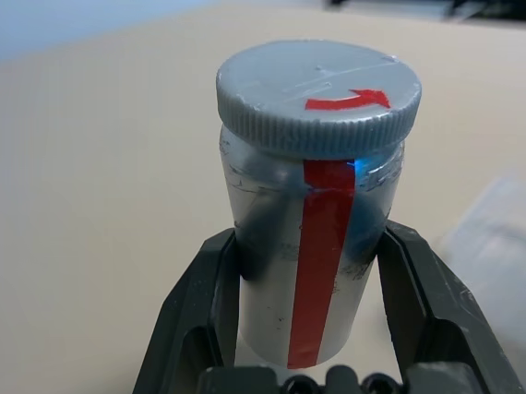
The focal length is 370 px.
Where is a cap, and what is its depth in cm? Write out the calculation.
Location: (302, 99)
Edge pixels: (218, 100), (419, 100)
Apparent size = 419 - 218 = 201 px
True size ≈ 4.4 cm
Distance = focal length * true size / apparent size = 370 * 4.4 / 201 = 8.1 cm
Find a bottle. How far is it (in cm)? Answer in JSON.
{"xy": [318, 113], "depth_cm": 7.3}
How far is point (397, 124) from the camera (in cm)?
7.6
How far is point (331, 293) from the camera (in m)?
0.109
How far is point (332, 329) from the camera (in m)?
0.122
